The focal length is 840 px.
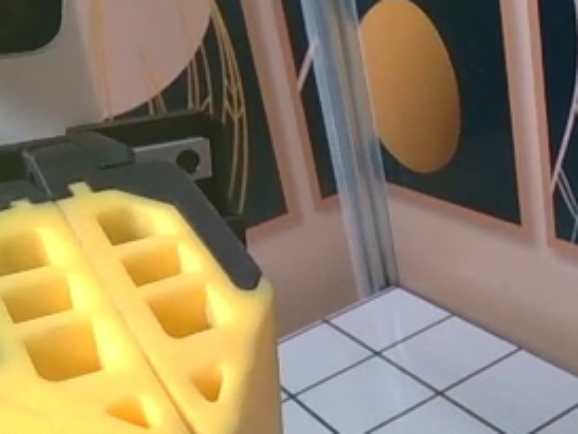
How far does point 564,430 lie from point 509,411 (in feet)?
0.171

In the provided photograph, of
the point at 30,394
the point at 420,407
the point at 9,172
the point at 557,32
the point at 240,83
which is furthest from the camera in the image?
the point at 240,83

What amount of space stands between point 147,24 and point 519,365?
18.77 inches

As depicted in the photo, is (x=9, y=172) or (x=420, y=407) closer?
(x=9, y=172)

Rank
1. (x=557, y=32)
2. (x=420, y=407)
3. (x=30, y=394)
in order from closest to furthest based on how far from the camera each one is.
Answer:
(x=30, y=394), (x=557, y=32), (x=420, y=407)

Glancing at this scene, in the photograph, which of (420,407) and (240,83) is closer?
(420,407)

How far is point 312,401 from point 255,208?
0.237 metres

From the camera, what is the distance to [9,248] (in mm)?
136

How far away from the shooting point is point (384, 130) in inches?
36.00

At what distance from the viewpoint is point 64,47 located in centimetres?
16.8

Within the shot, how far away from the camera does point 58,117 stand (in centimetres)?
17.8

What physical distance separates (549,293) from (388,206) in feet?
0.805

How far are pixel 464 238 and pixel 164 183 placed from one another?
0.725 metres

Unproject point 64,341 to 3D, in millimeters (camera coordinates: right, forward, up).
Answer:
(-32, 120, -18)

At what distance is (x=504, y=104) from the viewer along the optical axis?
2.407 feet

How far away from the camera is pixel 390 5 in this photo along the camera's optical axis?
2.719ft

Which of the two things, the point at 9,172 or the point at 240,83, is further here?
the point at 240,83

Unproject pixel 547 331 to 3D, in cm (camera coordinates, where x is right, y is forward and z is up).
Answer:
(24.2, 77.6, -10.7)

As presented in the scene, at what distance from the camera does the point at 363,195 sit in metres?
0.955

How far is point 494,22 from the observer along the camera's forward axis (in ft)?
2.330

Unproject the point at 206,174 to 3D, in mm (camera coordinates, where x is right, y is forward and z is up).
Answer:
(-19, 194, 9)

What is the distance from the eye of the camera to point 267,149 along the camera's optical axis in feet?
2.984

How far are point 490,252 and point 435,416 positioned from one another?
0.613ft
